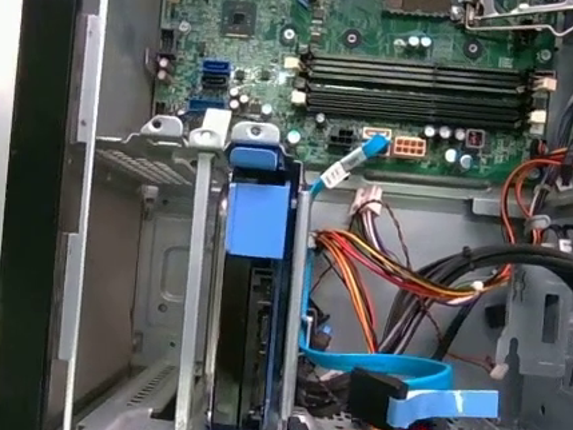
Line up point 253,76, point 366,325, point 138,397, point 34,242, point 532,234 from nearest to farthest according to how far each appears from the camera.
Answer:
1. point 34,242
2. point 138,397
3. point 366,325
4. point 532,234
5. point 253,76

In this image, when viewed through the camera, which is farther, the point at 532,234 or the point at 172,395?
the point at 532,234

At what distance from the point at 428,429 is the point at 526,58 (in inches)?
10.40

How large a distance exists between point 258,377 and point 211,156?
8.5cm

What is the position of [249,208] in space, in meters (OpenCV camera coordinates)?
(-0.014, -0.002, 0.194)

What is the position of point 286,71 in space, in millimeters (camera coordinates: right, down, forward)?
(0, -91, 343)

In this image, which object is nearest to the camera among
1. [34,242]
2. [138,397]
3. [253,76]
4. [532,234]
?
[34,242]

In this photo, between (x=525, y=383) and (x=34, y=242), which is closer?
(x=34, y=242)

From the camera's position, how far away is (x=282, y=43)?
344mm

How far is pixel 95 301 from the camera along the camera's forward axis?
259 millimetres

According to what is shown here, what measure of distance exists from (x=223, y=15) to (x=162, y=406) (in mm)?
241

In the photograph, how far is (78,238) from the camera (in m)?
0.183

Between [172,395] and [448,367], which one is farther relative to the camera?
[172,395]

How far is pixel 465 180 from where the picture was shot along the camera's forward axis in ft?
1.121

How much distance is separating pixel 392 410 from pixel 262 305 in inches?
2.78

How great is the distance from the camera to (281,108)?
0.340 metres

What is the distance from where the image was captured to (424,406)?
14.4 cm

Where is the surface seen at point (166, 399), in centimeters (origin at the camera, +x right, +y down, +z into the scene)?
(-5.8, 9.0, 24.8)

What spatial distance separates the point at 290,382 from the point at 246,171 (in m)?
0.082

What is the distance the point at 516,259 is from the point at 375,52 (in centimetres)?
15.6

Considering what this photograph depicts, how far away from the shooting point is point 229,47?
34.4 centimetres

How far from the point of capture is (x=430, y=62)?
338 millimetres

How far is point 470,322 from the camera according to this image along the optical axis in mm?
348
